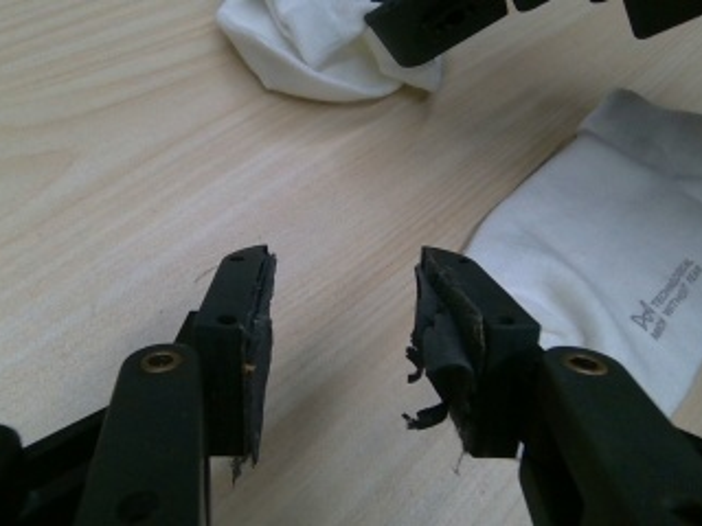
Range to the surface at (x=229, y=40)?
Roughly 0.186 metres
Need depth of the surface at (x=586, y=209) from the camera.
Roughly 0.189 metres
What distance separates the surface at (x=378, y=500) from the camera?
Roughly 0.118 metres
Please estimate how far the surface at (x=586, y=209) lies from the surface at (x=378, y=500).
Roughly 0.134 metres
